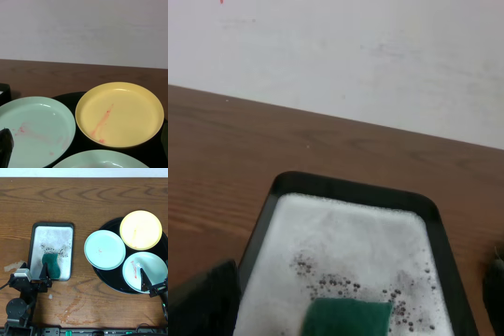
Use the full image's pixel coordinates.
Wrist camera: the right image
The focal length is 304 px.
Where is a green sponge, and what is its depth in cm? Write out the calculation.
Location: (349, 316)
Opposite edges: (306, 316), (389, 316)
Size in the image = 389 - 306 = 83 px
Real size ≈ 6.4 cm
Distance from the camera = focal length · real size / size in the image = 304 · 6.4 / 83 = 23.4 cm
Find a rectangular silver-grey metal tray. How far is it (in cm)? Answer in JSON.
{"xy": [342, 185], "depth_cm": 34.8}
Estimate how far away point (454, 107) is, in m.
0.60
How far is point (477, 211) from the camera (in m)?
0.44
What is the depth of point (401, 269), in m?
0.30
